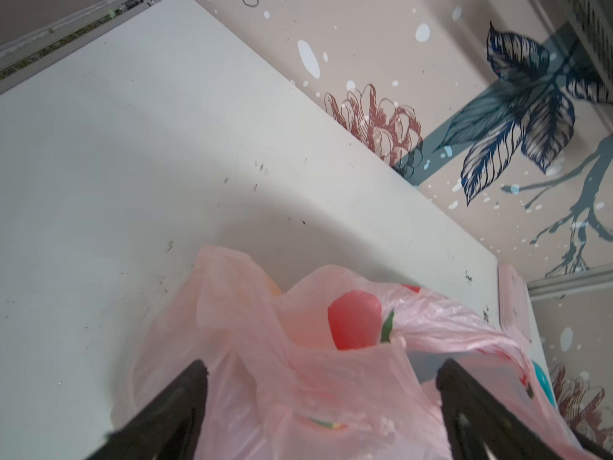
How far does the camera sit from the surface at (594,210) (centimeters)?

It's roughly 56.5 cm from the lens.

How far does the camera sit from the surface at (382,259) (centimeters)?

The depth is 46.1 cm.

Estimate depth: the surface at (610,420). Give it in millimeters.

Roughly 570 mm from the viewpoint.

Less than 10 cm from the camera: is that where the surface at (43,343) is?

no

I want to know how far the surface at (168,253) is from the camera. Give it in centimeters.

Looks like 28.2 cm.

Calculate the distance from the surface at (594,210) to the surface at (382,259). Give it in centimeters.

It comes to 55.6 cm.

